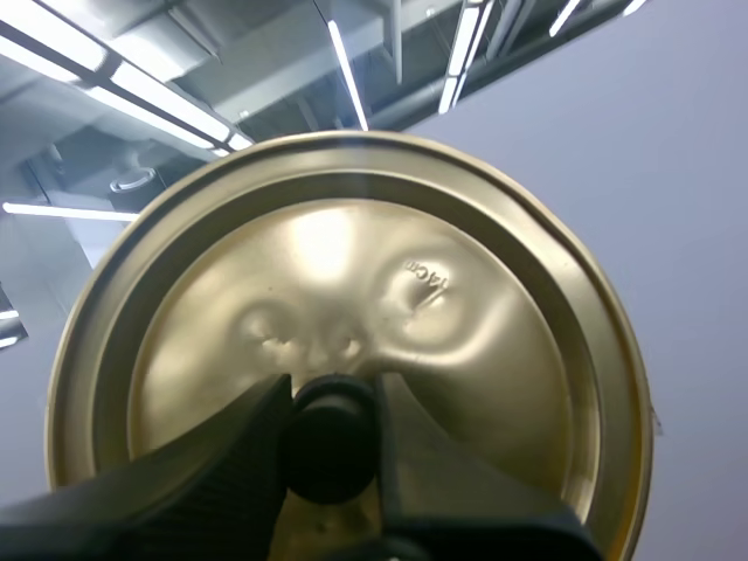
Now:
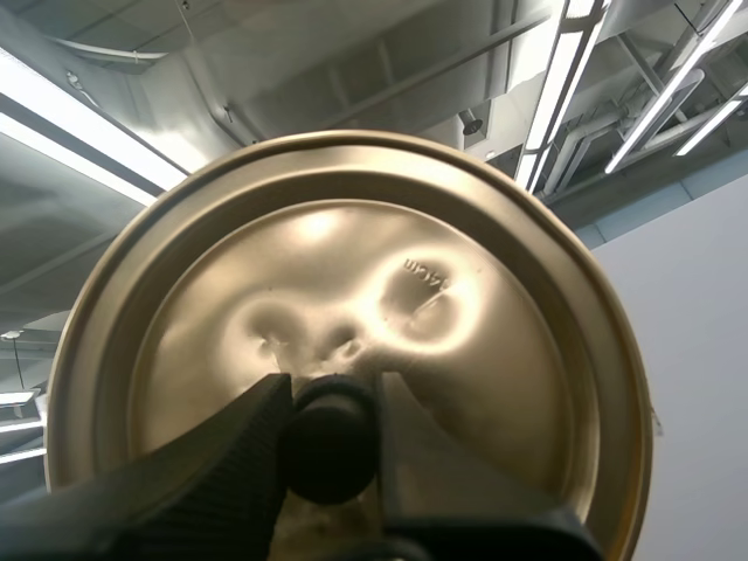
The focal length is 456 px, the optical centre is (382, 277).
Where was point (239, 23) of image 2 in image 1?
out of view
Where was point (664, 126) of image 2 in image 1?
out of view
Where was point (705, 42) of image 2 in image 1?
out of view
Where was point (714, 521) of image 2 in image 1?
hidden
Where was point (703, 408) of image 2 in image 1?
[620, 235]
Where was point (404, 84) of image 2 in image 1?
out of view
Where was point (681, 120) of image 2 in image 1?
out of view
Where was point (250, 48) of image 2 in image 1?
out of view
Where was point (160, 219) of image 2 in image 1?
moved
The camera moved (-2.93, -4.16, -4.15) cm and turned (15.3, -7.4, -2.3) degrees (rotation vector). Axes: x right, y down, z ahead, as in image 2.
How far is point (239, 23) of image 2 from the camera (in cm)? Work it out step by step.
Same point in image 1: out of view, so can't triangulate
Estimated depth ≈ 152.1 cm
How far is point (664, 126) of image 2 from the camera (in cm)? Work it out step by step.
Same point in image 1: out of view, so can't triangulate
Estimated depth ≈ 381.3 cm
